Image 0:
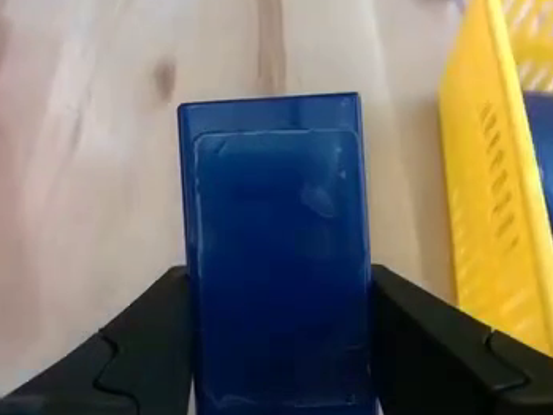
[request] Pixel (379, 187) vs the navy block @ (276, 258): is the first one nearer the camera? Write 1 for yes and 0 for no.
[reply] 0
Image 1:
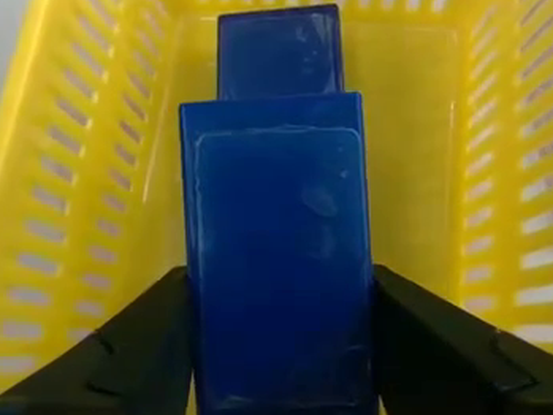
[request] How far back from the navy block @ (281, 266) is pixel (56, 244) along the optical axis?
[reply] 2.9 centimetres
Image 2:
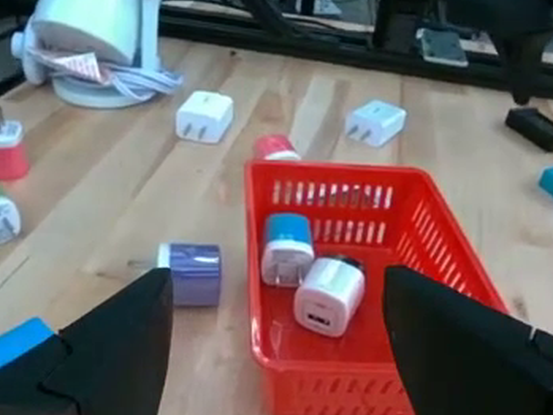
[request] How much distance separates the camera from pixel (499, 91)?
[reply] 61.3 centimetres
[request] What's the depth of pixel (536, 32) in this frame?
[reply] 39.3 centimetres
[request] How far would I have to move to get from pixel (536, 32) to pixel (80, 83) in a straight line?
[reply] 38.4 centimetres
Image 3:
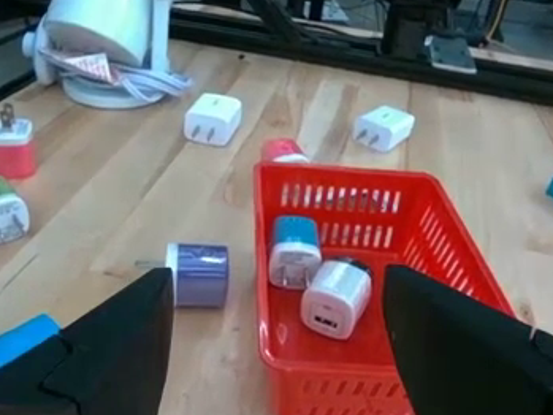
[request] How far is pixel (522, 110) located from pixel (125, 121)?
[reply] 43.0 centimetres
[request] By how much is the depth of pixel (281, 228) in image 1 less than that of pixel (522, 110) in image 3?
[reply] 49.8 centimetres
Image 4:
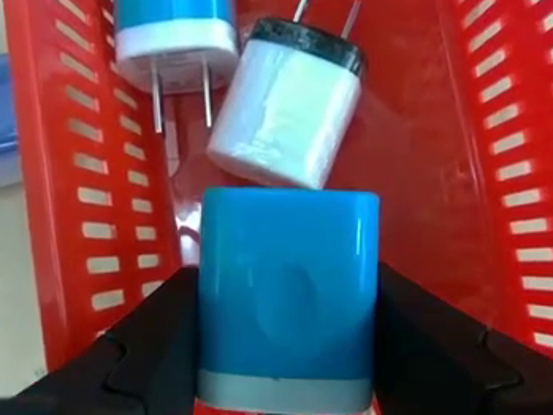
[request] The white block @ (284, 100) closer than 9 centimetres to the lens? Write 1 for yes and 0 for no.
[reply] 0
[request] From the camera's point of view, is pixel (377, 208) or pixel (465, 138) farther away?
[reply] Pixel (465, 138)
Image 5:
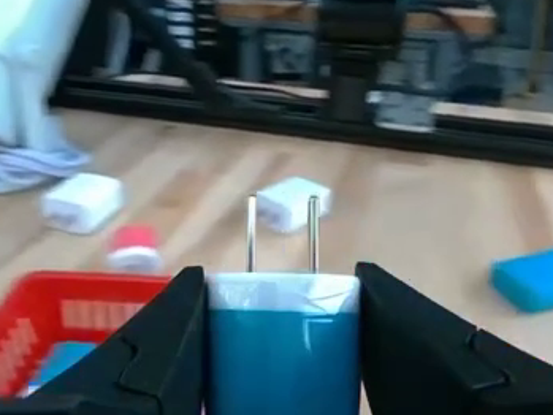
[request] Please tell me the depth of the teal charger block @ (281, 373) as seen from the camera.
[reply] 9.0 centimetres
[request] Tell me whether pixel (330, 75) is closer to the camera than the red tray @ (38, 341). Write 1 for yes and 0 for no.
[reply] 0
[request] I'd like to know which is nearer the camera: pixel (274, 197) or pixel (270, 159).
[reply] Pixel (274, 197)
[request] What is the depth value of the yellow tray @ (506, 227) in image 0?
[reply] 13.9 centimetres
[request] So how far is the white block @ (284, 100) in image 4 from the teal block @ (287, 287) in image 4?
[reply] 4.6 centimetres
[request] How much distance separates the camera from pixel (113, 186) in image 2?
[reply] 37.5 centimetres
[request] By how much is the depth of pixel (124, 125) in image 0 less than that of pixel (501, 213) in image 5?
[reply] 23.7 centimetres
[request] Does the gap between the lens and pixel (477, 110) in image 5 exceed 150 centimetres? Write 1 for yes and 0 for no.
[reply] 0
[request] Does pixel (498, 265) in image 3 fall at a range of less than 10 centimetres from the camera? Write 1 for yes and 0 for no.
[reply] 0
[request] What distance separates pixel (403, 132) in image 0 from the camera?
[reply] 20.7 centimetres
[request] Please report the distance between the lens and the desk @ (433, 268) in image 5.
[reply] 34.5 centimetres
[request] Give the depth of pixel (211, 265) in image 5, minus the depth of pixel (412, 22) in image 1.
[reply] 17.6 centimetres
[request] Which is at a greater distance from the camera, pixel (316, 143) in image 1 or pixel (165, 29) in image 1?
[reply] Pixel (165, 29) in image 1
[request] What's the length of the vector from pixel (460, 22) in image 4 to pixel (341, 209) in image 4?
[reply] 8.3 centimetres
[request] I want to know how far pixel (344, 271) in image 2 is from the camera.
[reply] 27.5 centimetres
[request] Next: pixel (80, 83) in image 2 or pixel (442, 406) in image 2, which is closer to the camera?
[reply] Pixel (442, 406) in image 2
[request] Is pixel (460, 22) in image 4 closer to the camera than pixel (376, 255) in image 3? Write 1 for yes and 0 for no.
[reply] 1
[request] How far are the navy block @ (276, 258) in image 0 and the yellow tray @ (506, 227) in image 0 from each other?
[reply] 7.5 centimetres
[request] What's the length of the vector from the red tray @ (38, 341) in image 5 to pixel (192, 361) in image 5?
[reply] 17.3 centimetres
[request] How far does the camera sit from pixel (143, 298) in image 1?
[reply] 8.8 centimetres
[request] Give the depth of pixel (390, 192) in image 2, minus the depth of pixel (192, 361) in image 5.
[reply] 24.6 centimetres
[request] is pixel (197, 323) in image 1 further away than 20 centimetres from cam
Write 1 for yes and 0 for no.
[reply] 0
